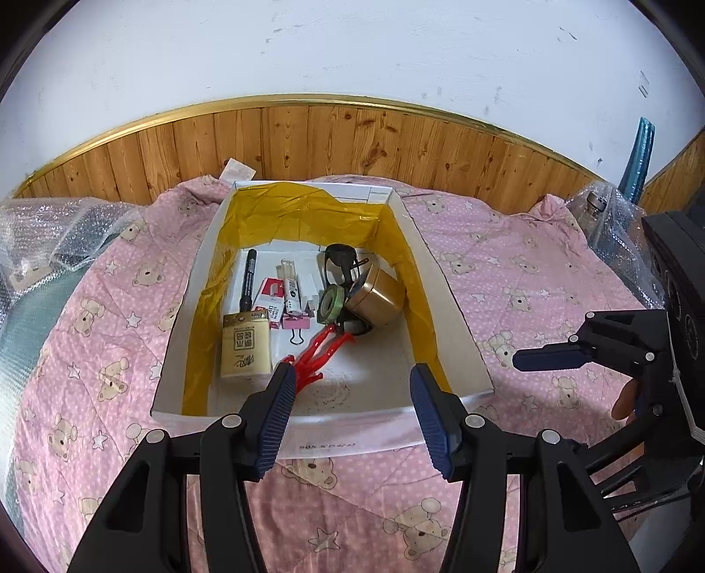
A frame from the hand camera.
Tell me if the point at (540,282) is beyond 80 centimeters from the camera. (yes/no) no
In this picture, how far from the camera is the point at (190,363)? around 18.9 centimeters
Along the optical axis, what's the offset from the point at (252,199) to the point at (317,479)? around -12.7 centimeters
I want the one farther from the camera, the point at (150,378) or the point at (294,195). the point at (294,195)
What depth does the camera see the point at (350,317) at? around 31.8 centimeters
